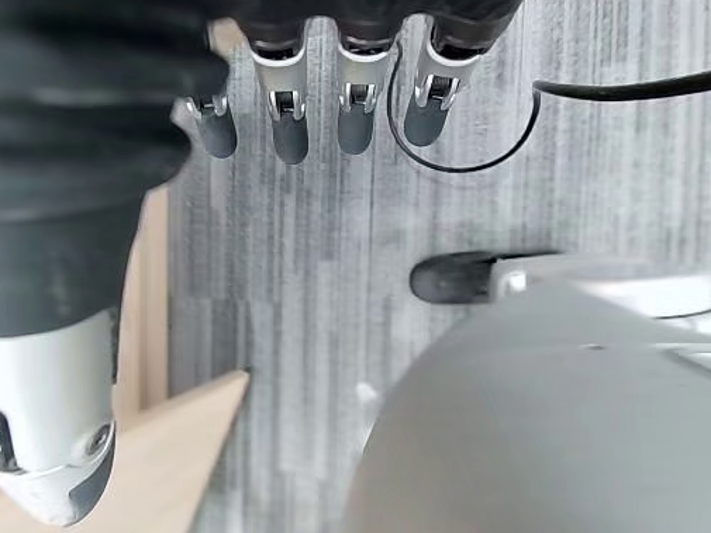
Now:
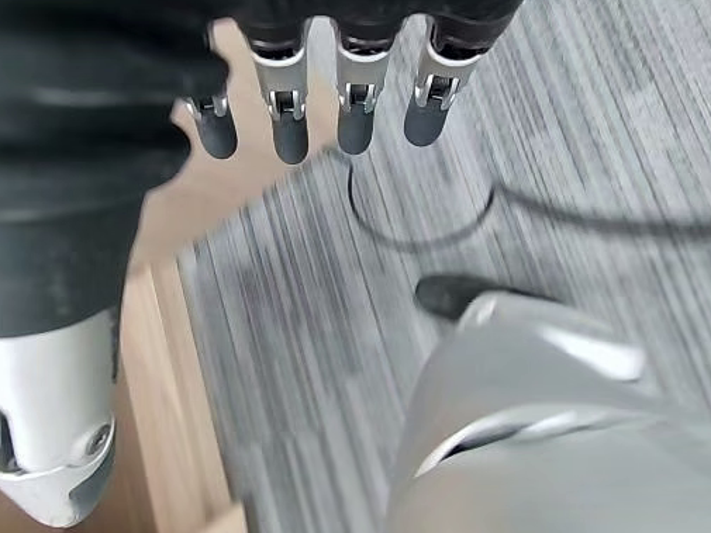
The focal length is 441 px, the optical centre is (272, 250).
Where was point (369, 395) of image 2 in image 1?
[337, 284]
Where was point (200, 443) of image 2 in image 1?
[151, 286]
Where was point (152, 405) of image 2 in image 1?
hidden
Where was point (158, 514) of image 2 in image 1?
hidden
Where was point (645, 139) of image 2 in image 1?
out of view
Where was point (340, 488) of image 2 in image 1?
[279, 361]
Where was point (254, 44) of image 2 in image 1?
on the gripper
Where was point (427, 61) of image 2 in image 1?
on the gripper
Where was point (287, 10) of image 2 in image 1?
on the gripper
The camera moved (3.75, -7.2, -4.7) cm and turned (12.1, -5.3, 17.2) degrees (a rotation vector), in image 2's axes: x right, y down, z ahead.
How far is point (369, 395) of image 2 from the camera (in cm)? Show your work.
Match in image 1: (337, 284)
Lens distortion: small
With the camera's turn undone = (337, 284) rotated by (-12.1, 5.3, -17.2) degrees = (404, 352)
Parallax in y = 352 - 395 = -43 px
Pixels from centre = 352 - 250 = 102 px
Depth = (focal length × move down - pixels from centre × move ahead) / parallax = (441 × (-7.2) - 102 × (-4.7)) / (-43) = (-3175.2 - (-479.4)) / (-43) = -2695.8 / (-43) = 62.7 cm
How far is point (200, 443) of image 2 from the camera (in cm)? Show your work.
Match in image 1: (151, 286)
Lens distortion: small
With the camera's turn undone = (151, 286) rotated by (-12.1, 5.3, -17.2) degrees = (219, 410)
Parallax in y = 410 - 443 = -33 px
Pixels from centre = 410 - 250 = 160 px
Depth = (focal length × move down - pixels from centre × move ahead) / parallax = (441 × (-7.2) - 160 × (-4.7)) / (-33) = (-3175.2 - (-752)) / (-33) = -2423.2 / (-33) = 73.4 cm
